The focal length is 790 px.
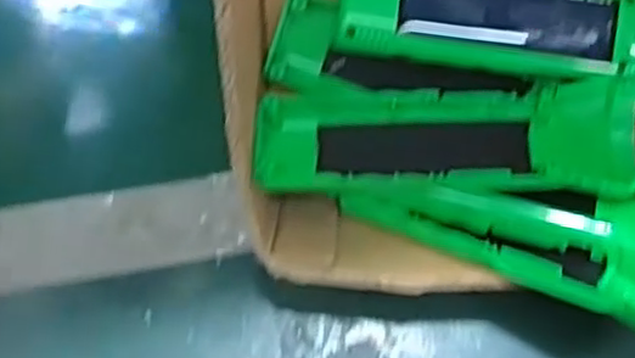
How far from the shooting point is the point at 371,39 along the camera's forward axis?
0.33 m

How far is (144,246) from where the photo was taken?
15.51 inches

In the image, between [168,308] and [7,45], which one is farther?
[7,45]

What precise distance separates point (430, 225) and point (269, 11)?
121mm

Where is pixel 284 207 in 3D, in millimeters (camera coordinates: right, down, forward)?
(-15, 13, 366)

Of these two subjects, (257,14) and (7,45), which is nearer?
(257,14)

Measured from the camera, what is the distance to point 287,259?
0.34 metres

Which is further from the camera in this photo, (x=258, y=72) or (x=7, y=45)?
(x=7, y=45)

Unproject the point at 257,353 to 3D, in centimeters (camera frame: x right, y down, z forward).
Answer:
(-2.9, 8.3, 37.9)

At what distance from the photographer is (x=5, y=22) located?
455 mm

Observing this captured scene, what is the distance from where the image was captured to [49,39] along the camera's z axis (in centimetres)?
46.9

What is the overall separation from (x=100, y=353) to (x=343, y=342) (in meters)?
0.12

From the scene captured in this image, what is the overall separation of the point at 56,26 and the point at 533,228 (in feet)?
0.98

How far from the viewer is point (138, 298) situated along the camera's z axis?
383 millimetres

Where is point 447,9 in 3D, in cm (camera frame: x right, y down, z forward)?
(5.5, -7.1, 33.2)

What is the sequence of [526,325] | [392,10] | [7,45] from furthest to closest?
[7,45] → [526,325] → [392,10]

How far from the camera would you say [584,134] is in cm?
34.6

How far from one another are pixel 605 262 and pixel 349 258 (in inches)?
4.21

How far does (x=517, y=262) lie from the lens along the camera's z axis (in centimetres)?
32.1

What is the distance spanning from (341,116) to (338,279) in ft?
0.24

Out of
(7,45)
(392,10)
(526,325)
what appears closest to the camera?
(392,10)

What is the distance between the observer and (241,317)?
0.38 m

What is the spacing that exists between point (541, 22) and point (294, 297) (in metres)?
0.17
